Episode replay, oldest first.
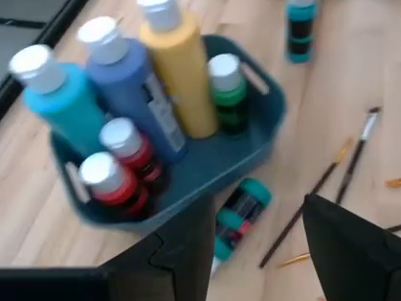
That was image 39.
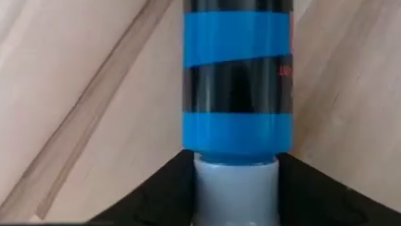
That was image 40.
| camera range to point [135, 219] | 6 centimetres |
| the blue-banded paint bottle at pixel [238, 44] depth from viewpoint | 8 centimetres |
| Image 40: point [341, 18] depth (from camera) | 10 centimetres |
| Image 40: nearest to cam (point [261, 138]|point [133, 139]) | point [261, 138] |
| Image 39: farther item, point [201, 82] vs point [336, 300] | point [201, 82] |
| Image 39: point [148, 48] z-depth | 25 centimetres |
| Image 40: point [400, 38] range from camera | 10 centimetres |
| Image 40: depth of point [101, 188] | 12 centimetres |
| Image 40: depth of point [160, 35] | 11 centimetres |
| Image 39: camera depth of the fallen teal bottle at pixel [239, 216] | 27 centimetres |
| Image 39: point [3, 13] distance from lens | 222 centimetres |
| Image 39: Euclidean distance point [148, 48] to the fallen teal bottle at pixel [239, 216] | 16 centimetres |
